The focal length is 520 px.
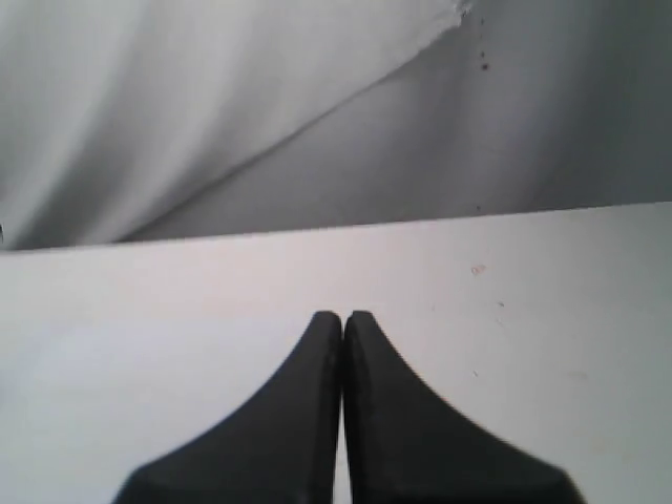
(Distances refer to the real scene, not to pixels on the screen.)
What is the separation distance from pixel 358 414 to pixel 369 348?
1.8 cm

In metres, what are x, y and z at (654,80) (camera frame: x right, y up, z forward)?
(0.496, 0.235, 0.810)

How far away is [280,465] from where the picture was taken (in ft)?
0.19

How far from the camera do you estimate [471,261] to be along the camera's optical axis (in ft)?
1.87

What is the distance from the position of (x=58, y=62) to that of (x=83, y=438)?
0.69m

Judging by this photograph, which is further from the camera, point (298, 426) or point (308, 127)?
point (308, 127)

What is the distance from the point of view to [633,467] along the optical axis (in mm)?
318

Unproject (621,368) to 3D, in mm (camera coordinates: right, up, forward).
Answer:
(216, -103, 395)

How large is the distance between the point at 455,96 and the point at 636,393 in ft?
1.98

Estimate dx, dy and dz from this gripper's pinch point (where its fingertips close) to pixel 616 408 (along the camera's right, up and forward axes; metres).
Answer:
(0.193, -0.089, 0.241)

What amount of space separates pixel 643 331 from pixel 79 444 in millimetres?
460

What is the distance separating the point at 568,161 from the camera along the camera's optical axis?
0.89 meters

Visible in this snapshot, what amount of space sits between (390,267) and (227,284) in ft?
0.62

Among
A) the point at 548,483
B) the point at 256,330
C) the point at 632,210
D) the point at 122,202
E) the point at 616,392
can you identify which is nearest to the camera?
the point at 548,483

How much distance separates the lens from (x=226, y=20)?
32.74 inches

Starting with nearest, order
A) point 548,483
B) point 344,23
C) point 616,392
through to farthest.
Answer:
point 548,483
point 616,392
point 344,23

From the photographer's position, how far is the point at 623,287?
48.9 cm

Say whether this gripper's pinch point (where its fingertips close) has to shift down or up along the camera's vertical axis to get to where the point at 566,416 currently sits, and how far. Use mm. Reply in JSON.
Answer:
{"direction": "down", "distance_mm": 94}

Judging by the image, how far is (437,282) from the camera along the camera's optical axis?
0.54m

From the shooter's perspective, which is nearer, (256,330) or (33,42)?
(256,330)

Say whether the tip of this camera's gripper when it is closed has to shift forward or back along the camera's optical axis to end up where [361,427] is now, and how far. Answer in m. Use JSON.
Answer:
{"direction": "back", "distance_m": 0.047}

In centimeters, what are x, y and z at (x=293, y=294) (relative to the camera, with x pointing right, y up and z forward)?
(-4.6, -6.9, 56.3)

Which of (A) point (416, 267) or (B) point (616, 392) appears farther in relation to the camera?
(A) point (416, 267)

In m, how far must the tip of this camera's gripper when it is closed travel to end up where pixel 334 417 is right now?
0.04

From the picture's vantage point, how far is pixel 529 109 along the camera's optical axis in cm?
86.3

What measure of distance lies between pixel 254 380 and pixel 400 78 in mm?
594

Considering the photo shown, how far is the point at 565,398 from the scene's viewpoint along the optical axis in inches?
14.83
